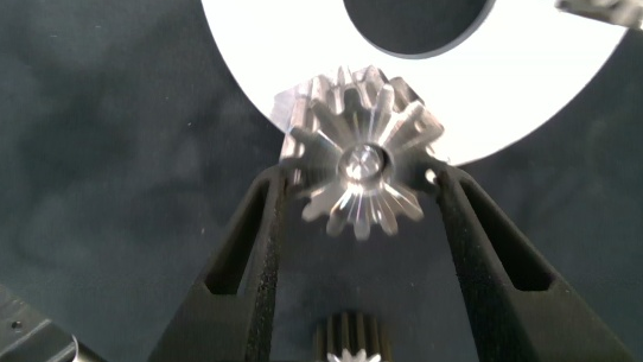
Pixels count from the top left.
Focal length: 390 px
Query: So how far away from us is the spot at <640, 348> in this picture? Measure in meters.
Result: 0.216
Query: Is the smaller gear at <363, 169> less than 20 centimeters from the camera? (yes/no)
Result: Yes
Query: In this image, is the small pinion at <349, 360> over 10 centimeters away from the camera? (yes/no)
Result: Yes
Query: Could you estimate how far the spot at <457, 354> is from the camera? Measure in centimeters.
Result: 22.1
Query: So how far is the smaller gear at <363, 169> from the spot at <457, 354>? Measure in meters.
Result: 0.161
